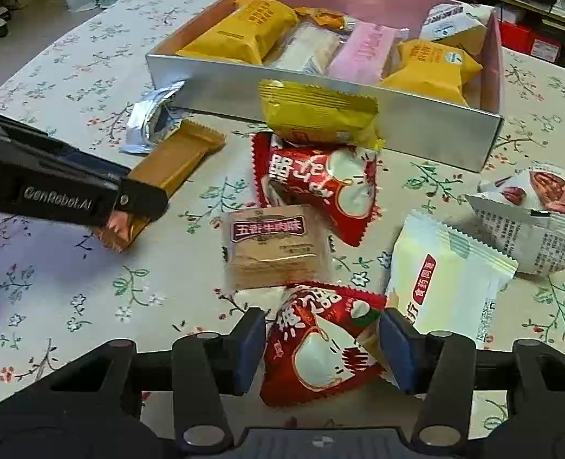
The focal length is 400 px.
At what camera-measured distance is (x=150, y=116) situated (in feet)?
0.853

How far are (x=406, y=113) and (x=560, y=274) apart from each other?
131mm

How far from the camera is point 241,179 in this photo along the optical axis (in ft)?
0.793

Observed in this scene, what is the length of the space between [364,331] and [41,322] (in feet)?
0.583

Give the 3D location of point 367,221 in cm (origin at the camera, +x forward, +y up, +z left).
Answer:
(19.9, 0.4, -4.3)

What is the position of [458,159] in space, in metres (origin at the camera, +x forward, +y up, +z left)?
(0.231, 0.044, -0.109)

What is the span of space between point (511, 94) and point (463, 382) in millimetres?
307

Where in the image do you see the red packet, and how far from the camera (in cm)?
[323,351], 12.2 cm

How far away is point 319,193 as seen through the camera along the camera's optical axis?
195 mm

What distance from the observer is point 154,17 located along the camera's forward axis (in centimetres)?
43.0

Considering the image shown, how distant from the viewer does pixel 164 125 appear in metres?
0.282

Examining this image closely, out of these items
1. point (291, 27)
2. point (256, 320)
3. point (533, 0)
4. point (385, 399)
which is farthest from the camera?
point (533, 0)

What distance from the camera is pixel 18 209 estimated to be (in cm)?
12.6

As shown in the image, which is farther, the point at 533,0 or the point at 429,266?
the point at 533,0

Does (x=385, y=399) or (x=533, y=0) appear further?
(x=533, y=0)

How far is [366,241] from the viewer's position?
0.208 m

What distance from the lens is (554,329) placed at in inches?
6.53

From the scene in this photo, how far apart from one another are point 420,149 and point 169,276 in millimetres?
166
